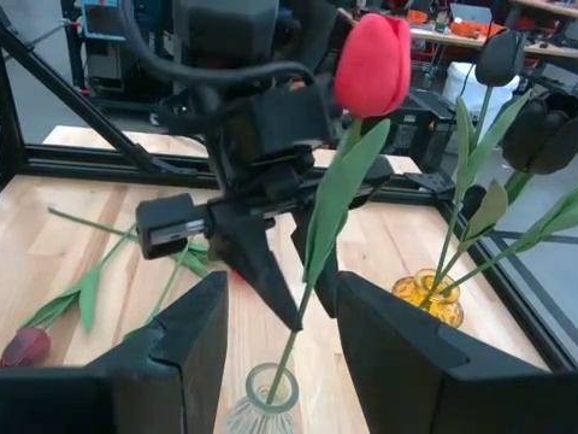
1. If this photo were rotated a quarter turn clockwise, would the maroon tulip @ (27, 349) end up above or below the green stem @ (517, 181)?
Above
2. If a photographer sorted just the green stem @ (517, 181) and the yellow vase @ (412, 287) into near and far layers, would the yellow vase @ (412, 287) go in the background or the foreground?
The background
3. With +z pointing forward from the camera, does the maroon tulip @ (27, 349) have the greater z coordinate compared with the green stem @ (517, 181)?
Yes
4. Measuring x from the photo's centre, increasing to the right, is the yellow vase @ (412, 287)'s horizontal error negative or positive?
Positive
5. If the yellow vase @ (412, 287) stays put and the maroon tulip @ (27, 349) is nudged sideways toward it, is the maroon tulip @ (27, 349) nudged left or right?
Right
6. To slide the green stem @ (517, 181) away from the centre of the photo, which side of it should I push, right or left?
Left
